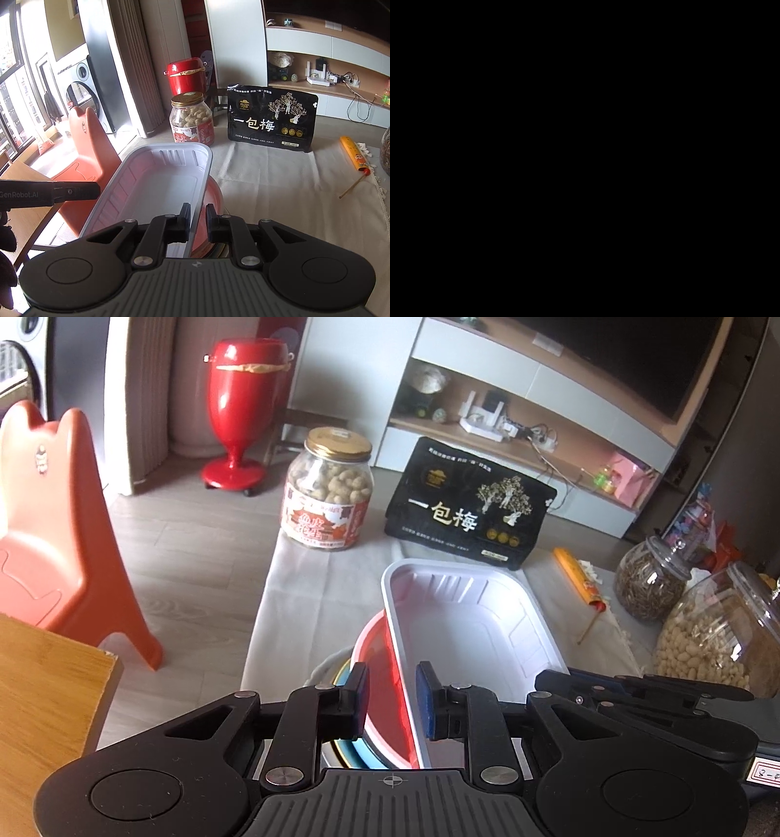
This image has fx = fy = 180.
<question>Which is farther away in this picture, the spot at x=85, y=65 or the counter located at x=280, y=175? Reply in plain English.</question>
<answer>I'd go with the spot at x=85, y=65.</answer>
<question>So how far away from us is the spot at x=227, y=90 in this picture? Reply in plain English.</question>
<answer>Close to 45.1 cm.</answer>
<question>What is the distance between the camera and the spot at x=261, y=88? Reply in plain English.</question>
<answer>The depth is 40.4 cm.</answer>
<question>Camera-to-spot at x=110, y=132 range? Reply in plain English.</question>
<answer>I'd estimate 166.4 cm.</answer>
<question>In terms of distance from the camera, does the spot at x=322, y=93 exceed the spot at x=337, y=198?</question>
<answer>yep</answer>
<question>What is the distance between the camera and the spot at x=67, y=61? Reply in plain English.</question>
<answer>The camera is 123.3 cm from the spot at x=67, y=61.</answer>
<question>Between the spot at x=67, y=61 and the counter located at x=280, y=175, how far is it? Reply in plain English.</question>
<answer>200.0 cm or so.</answer>
